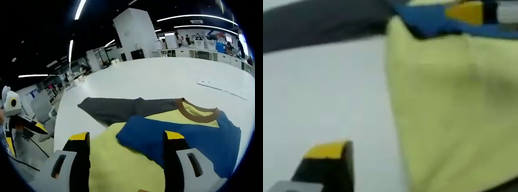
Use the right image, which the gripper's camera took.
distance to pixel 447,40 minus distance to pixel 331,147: 20.7 cm.
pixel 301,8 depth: 29.7 cm.
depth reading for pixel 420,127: 22.4 cm.
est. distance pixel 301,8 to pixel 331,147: 28.3 cm.
